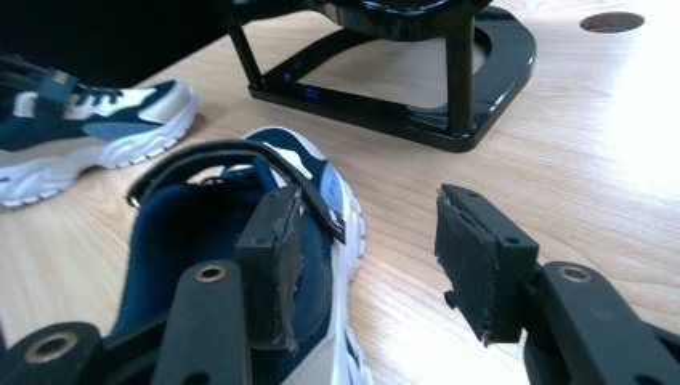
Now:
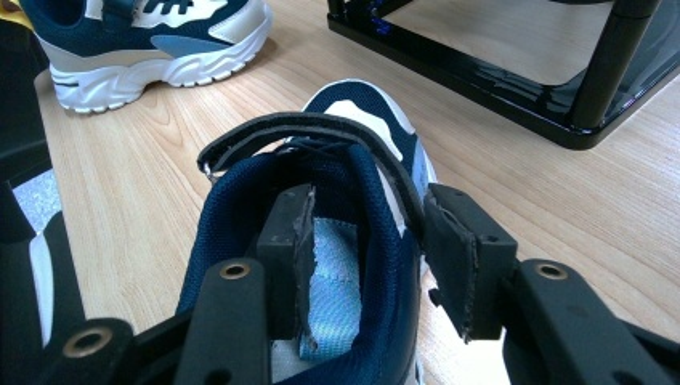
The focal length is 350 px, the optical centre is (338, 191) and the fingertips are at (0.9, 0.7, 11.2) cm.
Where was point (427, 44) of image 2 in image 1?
[334, 94]
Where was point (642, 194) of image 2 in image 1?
[514, 175]
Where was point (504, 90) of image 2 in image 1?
[398, 118]
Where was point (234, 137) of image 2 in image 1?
[156, 171]
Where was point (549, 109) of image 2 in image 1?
[435, 126]
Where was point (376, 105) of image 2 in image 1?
[288, 142]
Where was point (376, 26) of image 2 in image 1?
[291, 88]
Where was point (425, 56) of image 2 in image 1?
[335, 104]
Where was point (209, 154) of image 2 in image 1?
[134, 189]
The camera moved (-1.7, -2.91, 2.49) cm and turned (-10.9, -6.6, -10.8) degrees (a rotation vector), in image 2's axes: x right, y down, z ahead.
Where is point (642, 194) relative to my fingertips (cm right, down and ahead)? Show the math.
Match in image 1: (514, 175)
Lens distortion: small
Corrected for the turn = (514, 175) rotated by (10.9, 6.6, 10.8) degrees = (578, 145)
Parallax in x = 578 - 642 = -64 px
Pixels from centre = 578 - 338 = 240 px
Depth = (focal length * move right - pixels from centre * move ahead) / parallax = (350 * (-1.7) - 240 * 2.49) / (-64) = (-595 - 597.6) / (-64) = -1192.6 / (-64) = 18.6 cm
Right of the camera: about 16.3 cm
Down from the camera: about 0.2 cm
From the fingertips = (right, down, depth) - fingertips = (16.3, 0.2, 18.6) - (0.9, 0.7, 11.2) = (15.4, -0.5, 7.4) cm
Between the fingers? no
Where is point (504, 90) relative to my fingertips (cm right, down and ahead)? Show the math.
Match in image 1: (398, 118)
Lens distortion: small
Corrected for the turn = (398, 118) rotated by (10.9, 6.6, 10.8) degrees = (466, 60)
Parallax in x = 466 - 504 = -38 px
Pixels from centre = 466 - 338 = 128 px
Depth = (focal length * move right - pixels from centre * move ahead) / parallax = (350 * (-1.7) - 128 * 2.49) / (-38) = (-595 - 318.72) / (-38) = -913.72 / (-38) = 24.0 cm
Right of the camera = (x - centre x) * depth / focal length = (504 - 338) * 24.0 / 350 = 11.4 cm
Down from the camera = (y - centre y) * depth / focal length = (90 - 191) * 24.0 / 350 = -6.9 cm
From the fingertips = (right, down, depth) - fingertips = (11.4, -6.9, 24.0) - (0.9, 0.7, 11.2) = (10.5, -7.6, 12.8) cm
Between the fingers? no
